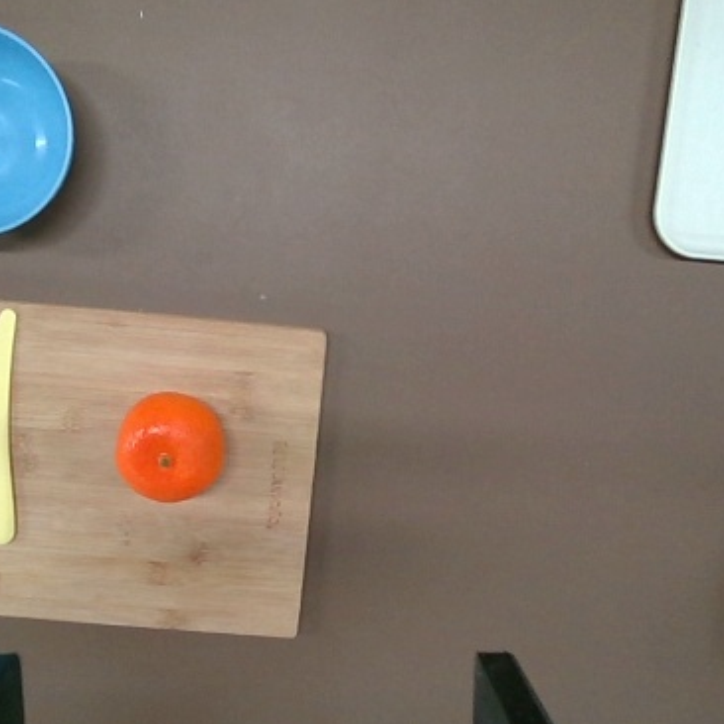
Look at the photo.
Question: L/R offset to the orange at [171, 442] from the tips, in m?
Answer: 0.075 m left

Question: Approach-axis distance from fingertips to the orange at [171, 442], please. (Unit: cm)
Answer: 34.3 cm

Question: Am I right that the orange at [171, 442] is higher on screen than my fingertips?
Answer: yes

